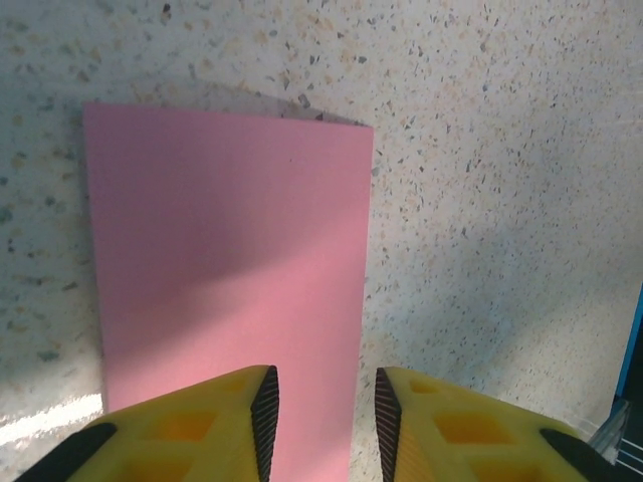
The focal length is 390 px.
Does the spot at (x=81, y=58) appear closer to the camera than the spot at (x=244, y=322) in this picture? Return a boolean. true
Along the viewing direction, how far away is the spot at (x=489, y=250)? 21.5 centimeters
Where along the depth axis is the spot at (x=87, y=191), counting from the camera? 9.2 centimeters
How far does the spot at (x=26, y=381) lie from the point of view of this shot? 9.2 centimeters
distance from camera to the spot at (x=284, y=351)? 14.1 centimeters
